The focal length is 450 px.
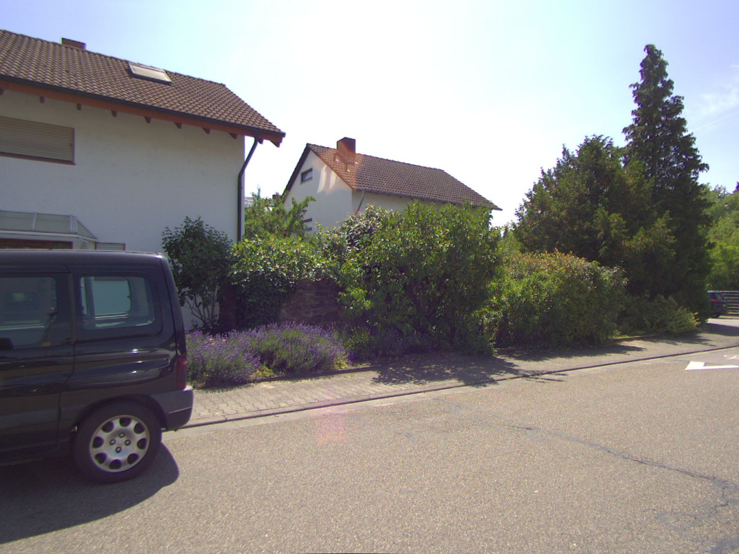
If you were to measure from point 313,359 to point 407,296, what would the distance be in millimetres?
3439

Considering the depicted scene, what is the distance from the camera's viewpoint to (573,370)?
28.1 ft

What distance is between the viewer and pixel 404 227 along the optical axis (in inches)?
373

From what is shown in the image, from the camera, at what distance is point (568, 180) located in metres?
18.6

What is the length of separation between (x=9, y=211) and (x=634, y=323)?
716 inches

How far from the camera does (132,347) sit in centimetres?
340

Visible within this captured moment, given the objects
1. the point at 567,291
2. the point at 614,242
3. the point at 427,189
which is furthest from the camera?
the point at 427,189

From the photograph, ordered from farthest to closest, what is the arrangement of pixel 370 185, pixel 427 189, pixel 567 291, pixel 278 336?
pixel 427 189 → pixel 370 185 → pixel 567 291 → pixel 278 336

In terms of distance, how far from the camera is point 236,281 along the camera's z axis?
31.2 feet

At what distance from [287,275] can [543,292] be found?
621 centimetres

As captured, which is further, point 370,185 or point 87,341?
point 370,185

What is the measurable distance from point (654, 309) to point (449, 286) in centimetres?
915

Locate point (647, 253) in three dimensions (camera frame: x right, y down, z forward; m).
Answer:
(11.33, -0.93, 19.06)

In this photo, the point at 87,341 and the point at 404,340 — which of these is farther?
the point at 404,340

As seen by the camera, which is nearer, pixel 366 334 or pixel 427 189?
pixel 366 334

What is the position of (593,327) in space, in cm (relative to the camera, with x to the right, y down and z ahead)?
(596, 129, 1236)

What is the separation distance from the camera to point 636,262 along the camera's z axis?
16109mm

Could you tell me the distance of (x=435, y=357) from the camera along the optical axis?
30.7 ft

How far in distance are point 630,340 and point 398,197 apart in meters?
12.1

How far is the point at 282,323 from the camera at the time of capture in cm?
811

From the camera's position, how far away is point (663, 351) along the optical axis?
11.4m

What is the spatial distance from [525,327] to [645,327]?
6.96m

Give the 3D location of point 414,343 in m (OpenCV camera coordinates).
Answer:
(0.95, 1.34, 9.56)
